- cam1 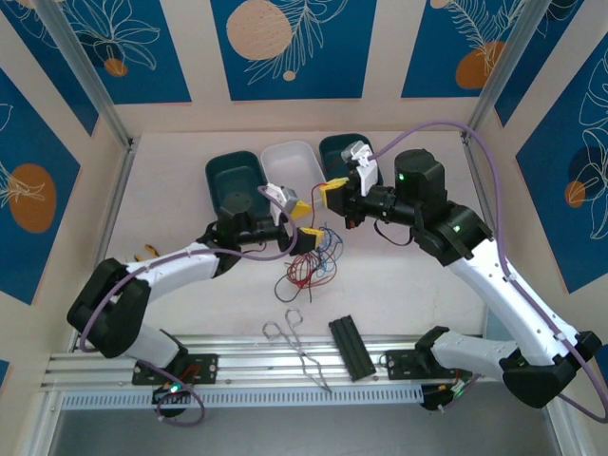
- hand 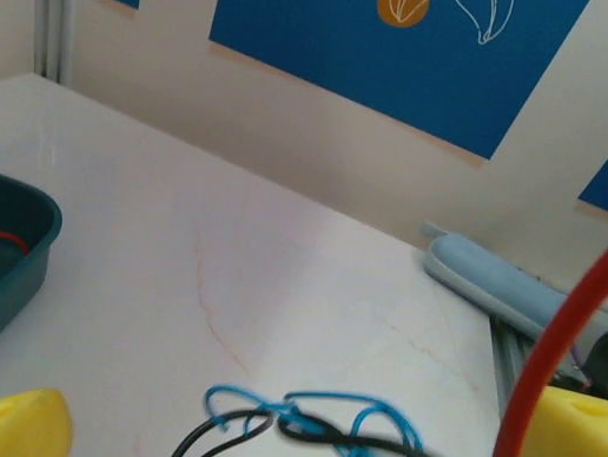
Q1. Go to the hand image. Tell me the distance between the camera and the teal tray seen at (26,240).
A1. ~36.3 centimetres

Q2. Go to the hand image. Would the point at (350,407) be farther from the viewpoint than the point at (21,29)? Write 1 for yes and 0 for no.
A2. 0

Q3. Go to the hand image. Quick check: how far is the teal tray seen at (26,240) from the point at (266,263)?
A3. ~22.5 centimetres

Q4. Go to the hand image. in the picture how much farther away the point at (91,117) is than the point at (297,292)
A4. ~14.3 centimetres

